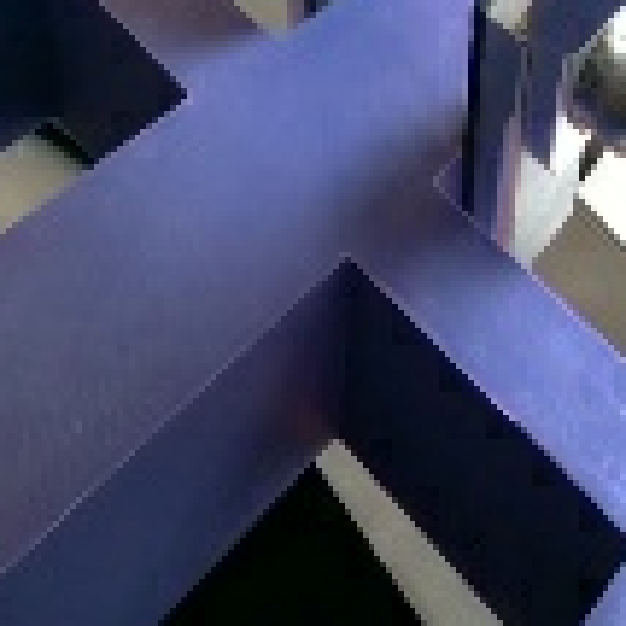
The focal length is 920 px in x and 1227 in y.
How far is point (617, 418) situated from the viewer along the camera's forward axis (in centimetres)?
10.1

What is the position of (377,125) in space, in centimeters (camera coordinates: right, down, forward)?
(0.9, -1.9, 12.4)

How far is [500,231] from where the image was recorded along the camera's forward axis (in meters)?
0.126

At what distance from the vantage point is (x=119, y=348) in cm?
10.3

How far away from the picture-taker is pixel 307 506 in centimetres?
14.7

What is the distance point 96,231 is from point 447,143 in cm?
4.7

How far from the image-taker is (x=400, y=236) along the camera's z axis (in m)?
0.114

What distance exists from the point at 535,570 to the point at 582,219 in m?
0.508

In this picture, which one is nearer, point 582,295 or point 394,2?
point 394,2

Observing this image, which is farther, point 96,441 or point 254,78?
point 254,78

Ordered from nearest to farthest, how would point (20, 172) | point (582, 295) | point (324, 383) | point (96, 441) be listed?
point (96, 441), point (324, 383), point (20, 172), point (582, 295)

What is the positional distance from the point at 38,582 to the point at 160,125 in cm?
4.9

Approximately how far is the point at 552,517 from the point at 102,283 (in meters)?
0.056

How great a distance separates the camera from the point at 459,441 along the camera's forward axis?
0.109 meters

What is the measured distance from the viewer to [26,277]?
108 millimetres

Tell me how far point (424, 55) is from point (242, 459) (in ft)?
0.172

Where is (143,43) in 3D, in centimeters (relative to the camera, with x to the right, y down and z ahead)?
(-2.4, -2.8, 13.1)

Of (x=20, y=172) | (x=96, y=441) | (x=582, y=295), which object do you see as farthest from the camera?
(x=582, y=295)

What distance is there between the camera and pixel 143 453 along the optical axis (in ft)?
0.321

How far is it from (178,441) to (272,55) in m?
0.049

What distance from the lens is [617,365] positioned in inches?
4.15

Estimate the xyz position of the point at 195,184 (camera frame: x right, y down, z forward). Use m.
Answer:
(-0.015, -0.012, 0.117)

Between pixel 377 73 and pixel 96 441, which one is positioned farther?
pixel 377 73
